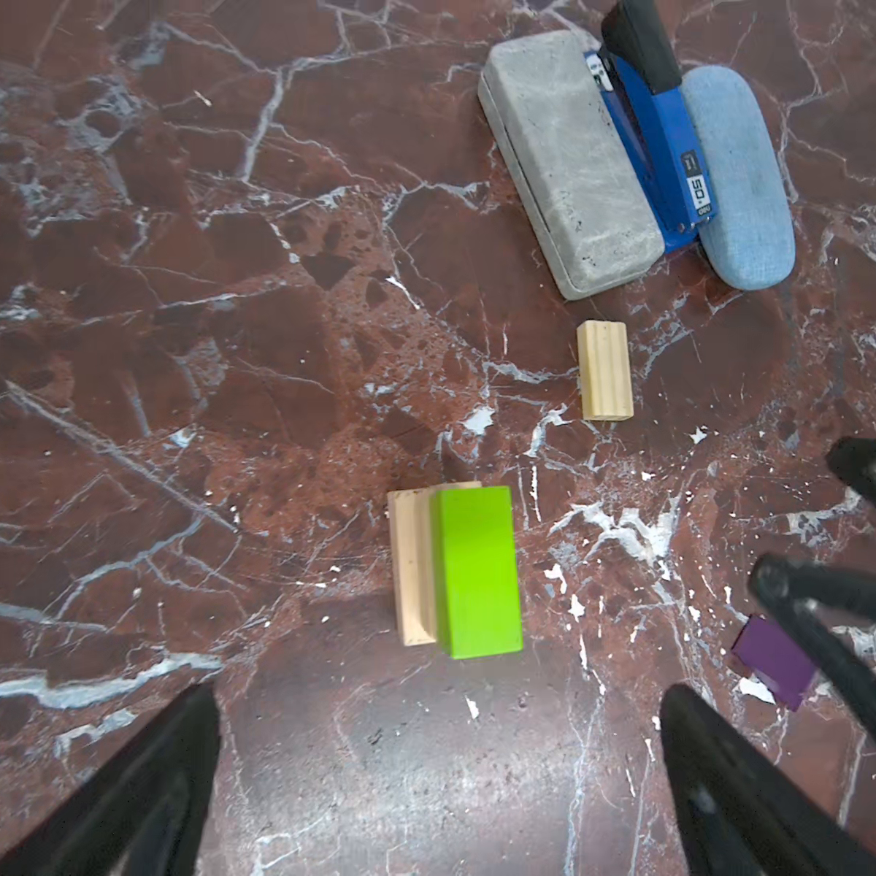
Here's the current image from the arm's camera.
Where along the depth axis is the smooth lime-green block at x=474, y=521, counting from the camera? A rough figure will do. 0.20 metres
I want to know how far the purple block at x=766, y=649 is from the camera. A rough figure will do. 0.32 metres
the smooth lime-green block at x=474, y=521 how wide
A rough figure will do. 0.03 metres
